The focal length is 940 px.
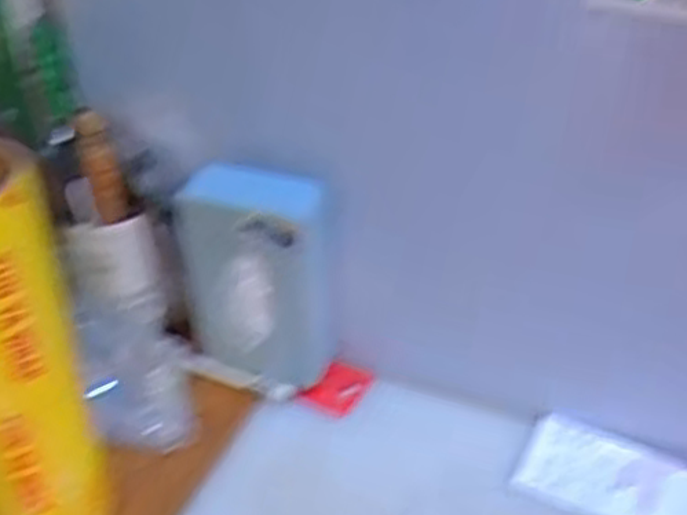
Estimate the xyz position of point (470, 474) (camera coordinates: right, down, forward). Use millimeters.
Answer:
(110, 189, 812)

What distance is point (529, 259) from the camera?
2.947 feet

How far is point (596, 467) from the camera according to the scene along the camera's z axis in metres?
0.82

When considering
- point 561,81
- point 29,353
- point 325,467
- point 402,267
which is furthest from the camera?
point 402,267

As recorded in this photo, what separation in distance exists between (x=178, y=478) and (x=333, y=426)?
6.06 inches

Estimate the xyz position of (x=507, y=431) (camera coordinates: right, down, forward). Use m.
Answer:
(0.149, 0.159, 0.850)

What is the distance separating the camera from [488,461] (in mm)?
824

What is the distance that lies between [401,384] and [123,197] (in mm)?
317

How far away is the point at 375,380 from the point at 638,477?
258mm

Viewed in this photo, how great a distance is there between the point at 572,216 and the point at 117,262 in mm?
408

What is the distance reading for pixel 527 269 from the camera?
905 mm

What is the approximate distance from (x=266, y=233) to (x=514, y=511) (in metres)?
0.31

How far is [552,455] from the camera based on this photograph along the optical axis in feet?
2.71

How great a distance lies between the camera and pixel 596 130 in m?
0.76

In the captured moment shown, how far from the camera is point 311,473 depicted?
81.3 centimetres

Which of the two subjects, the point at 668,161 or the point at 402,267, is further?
the point at 402,267

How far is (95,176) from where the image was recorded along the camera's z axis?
78.6 centimetres

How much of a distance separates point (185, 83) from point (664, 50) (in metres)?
0.63

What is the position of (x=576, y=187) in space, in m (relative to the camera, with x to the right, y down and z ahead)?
(0.203, -0.061, 0.819)

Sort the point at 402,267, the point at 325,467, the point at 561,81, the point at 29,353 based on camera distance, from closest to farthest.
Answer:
the point at 29,353 → the point at 561,81 → the point at 325,467 → the point at 402,267

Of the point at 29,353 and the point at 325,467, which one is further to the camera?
the point at 325,467

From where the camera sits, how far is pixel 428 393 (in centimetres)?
89.5

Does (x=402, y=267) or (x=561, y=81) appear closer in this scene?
(x=561, y=81)
